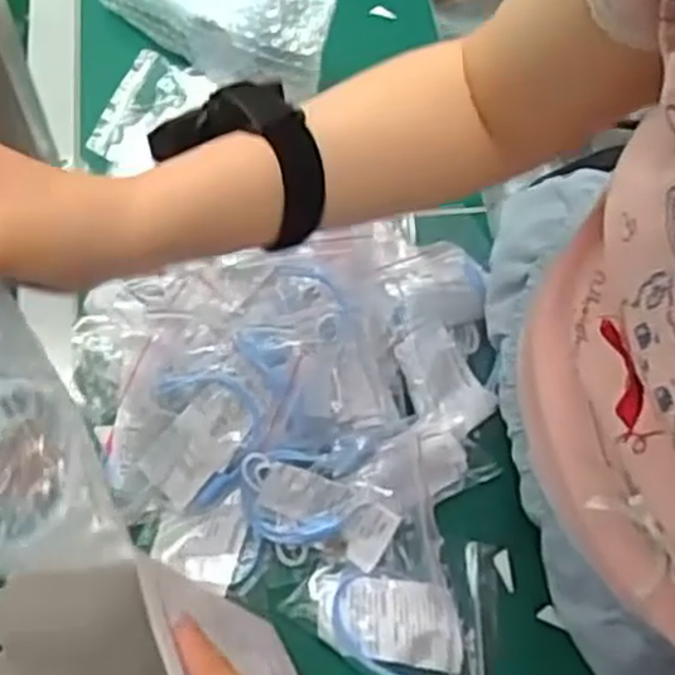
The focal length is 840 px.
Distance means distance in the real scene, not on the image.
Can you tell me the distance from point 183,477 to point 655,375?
0.310m

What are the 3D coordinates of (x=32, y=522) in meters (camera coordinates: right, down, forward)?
(-0.102, 0.060, 0.284)

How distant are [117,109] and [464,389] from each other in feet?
1.003

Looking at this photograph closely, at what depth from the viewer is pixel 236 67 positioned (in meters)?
0.586

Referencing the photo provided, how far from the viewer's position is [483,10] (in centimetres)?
123.5

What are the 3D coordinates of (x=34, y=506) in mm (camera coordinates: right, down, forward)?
(-102, 55, 285)

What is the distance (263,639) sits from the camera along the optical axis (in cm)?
47.1

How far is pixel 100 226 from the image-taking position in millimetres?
307

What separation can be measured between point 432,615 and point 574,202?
9.72 inches

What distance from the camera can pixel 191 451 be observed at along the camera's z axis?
1.679 feet

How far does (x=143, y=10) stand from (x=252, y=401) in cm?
31.5

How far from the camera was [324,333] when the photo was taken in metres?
0.527

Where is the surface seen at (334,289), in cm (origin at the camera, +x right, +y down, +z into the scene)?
(-0.4, -3.2, 52.8)

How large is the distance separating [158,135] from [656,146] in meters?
0.223

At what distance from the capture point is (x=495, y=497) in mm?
560

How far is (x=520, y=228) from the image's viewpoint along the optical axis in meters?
0.534

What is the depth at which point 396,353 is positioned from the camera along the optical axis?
1.851 feet
